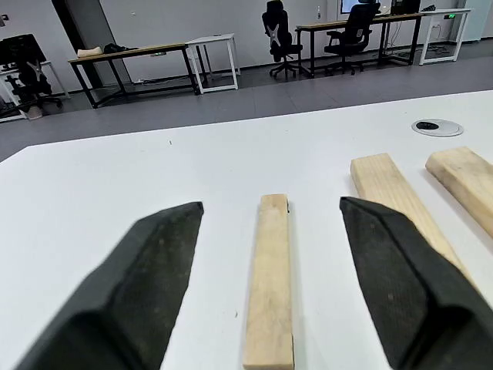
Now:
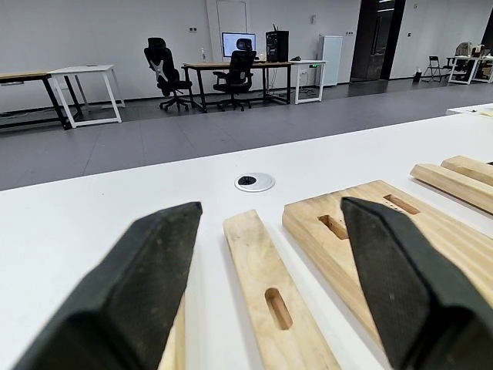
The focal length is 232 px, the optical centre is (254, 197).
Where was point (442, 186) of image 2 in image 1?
out of view
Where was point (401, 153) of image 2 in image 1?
out of view
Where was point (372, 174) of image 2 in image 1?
out of view
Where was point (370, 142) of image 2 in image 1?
out of view
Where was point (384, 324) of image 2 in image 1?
on the gripper
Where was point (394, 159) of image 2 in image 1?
out of view
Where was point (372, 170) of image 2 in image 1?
out of view
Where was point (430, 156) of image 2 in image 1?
out of view
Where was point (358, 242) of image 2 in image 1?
on the gripper
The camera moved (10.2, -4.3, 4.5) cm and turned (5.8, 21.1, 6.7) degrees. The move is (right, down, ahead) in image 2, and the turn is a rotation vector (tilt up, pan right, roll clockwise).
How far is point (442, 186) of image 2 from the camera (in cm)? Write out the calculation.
Match in image 1: out of view, so can't triangulate
Estimated depth ≈ 31.0 cm
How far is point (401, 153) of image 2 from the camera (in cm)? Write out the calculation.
Match in image 1: out of view, so can't triangulate
Estimated depth ≈ 43.6 cm
